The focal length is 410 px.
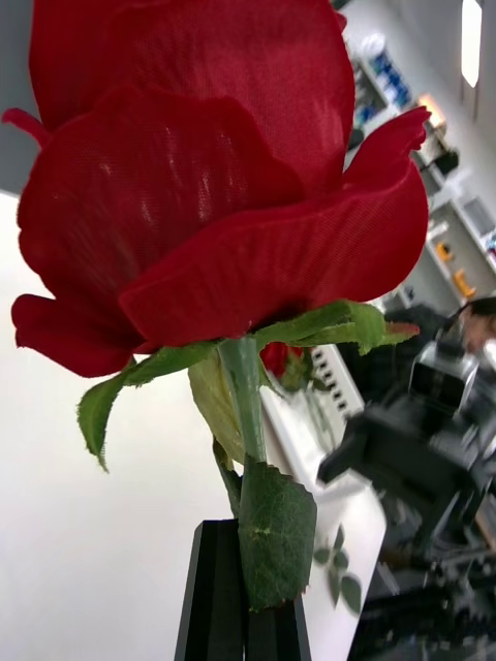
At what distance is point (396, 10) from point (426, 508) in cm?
634.7

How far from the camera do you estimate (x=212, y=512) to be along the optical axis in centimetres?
50.1

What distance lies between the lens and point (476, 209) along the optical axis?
16.522 feet

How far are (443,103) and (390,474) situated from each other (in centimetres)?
587.2

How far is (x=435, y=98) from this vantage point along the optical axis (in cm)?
491.7

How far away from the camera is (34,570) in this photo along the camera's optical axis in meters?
0.308

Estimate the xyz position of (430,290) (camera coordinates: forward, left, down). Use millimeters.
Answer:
(5663, -2586, -562)

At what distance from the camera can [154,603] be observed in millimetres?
377

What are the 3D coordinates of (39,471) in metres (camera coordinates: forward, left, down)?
(0.349, 0.179, 0.122)

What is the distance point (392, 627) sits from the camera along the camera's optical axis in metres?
0.936

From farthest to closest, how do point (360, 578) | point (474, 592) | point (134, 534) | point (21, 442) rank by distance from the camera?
point (474, 592), point (360, 578), point (134, 534), point (21, 442)

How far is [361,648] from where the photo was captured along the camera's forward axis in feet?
3.128

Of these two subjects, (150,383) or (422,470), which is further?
(150,383)

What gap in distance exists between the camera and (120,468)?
42.0 centimetres

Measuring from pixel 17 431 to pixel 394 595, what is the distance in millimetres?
1079

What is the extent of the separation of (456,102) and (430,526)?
5.910m

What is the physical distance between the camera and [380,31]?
4998 millimetres

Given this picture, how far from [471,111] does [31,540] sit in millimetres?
6046

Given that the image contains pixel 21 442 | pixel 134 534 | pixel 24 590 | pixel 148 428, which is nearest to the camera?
pixel 24 590

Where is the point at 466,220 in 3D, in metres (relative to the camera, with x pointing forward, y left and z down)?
(5.103, -2.798, -1.402)

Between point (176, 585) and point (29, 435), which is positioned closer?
point (29, 435)

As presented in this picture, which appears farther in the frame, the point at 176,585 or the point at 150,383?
the point at 150,383

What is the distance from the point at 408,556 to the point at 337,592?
0.519 m
